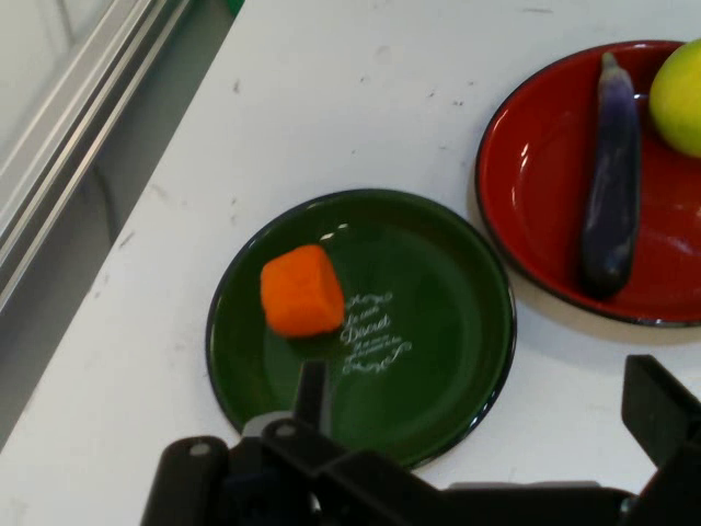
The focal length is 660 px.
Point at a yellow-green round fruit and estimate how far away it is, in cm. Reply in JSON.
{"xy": [679, 77], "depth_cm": 47.0}
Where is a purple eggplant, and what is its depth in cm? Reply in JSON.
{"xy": [611, 186], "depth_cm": 47.0}
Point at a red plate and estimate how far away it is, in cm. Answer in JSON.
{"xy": [537, 143], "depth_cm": 54.1}
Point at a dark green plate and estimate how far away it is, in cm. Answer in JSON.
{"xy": [438, 318], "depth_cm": 48.8}
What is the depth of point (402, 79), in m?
0.612
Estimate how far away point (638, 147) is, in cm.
48.5
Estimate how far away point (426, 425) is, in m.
0.449
